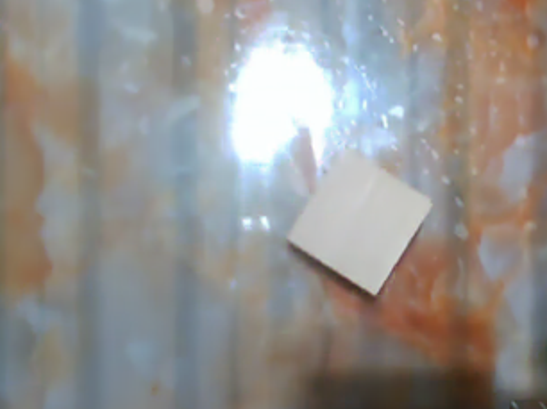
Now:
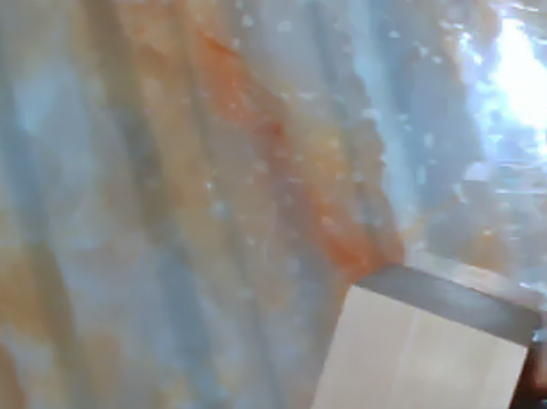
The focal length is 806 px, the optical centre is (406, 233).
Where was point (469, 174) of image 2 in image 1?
[393, 111]
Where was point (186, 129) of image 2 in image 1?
[221, 33]
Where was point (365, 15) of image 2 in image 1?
[355, 1]
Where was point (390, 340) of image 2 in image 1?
[349, 179]
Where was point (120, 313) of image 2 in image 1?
[139, 139]
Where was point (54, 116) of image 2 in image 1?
out of view
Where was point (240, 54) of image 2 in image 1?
out of view
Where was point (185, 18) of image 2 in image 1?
out of view
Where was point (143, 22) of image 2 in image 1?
out of view
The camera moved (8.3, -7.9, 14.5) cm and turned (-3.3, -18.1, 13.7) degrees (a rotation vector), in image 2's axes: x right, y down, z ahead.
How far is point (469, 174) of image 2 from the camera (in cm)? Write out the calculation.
Match in image 1: (393, 111)
Lens distortion: small
Corrected for the turn = (393, 111) rotated by (3.3, 18.1, -13.7) degrees = (617, 33)
Shift in x = 617 - 469 = 148 px
Pixels from centre = 617 - 406 = 211 px
Depth = (focal length × move right - pixels from centre × move ahead) / shift = (806 × 8.3 - 211 × 14.5) / 148 = (6689.8 - 3059.5) / 148 = 3630.3 / 148 = 24.5 cm
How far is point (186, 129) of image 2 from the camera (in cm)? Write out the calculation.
Match in image 1: (221, 33)
Lens distortion: small
Corrected for the turn = (221, 33) rotated by (3.3, 18.1, -13.7) degrees = (429, 9)
Shift in x = 429 - 186 = 243 px
Pixels from centre = 429 - 406 = 23 px
Depth = (focal length × move right - pixels from centre × move ahead) / shift = (806 × 8.3 - 23 × 14.5) / 243 = (6689.8 - 333.5) / 243 = 6356.3 / 243 = 26.2 cm
